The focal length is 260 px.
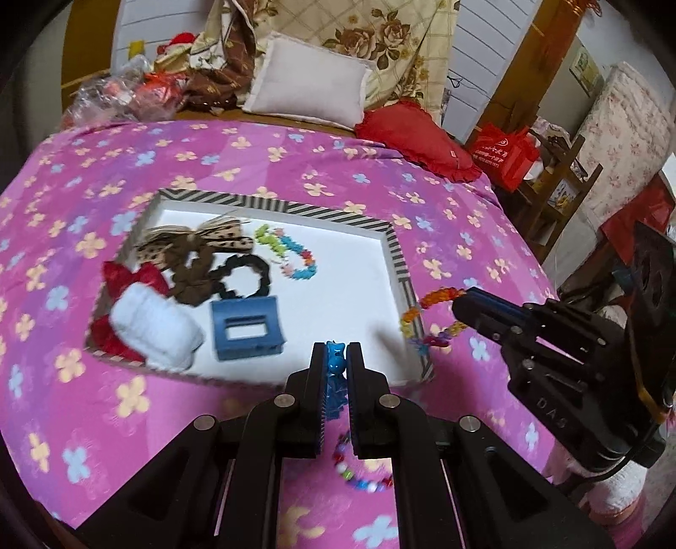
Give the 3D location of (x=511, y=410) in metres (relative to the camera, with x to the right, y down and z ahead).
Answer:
(0.240, 0.175, 0.270)

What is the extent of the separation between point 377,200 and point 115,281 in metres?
0.427

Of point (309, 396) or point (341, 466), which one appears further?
point (341, 466)

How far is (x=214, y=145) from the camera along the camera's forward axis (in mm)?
427

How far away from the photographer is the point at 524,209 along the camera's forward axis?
970 mm

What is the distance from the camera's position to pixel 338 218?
0.346 meters

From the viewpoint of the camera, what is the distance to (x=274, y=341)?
21.7cm

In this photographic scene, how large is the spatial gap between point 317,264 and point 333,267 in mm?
20

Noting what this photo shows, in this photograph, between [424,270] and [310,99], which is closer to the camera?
[424,270]

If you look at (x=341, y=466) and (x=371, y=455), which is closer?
(x=371, y=455)

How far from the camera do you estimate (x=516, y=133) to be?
35.84 inches

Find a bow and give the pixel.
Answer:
(224, 234)

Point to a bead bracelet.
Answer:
(363,477)

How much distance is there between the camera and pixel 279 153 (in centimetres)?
44.9

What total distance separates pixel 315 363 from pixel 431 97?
43.40 inches

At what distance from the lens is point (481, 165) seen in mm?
1043

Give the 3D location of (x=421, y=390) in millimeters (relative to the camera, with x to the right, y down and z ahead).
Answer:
(91, 117, 258)

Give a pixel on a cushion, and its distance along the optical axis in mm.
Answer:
(418,139), 670 mm

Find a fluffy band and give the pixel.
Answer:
(156, 329)

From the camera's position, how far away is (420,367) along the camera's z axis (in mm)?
252

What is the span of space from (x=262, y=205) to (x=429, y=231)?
299 millimetres

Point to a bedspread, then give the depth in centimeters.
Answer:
(295,169), 42.5 centimeters

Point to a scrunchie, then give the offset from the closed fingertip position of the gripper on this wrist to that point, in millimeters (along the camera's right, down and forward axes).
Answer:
[245,277], offset (-103, -42, 144)
